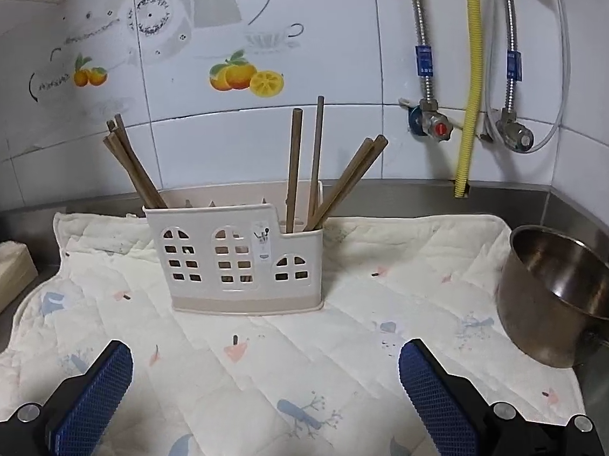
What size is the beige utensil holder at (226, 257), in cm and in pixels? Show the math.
Actual span ≈ 18.4 cm
Edges: (158, 254), (321, 245)
Span in the image = √((321 - 158)² + (254 - 245)²) = 163 px
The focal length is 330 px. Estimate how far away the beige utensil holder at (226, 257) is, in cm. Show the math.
Depth = focal length · actual span / span in the image = 330 · 18.4 / 163 = 37.3 cm
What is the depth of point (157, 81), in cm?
40.9
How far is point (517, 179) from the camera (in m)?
0.408
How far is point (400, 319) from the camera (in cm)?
35.8
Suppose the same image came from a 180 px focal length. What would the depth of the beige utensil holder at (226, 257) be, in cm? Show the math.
Depth = focal length · actual span / span in the image = 180 · 18.4 / 163 = 20.3 cm
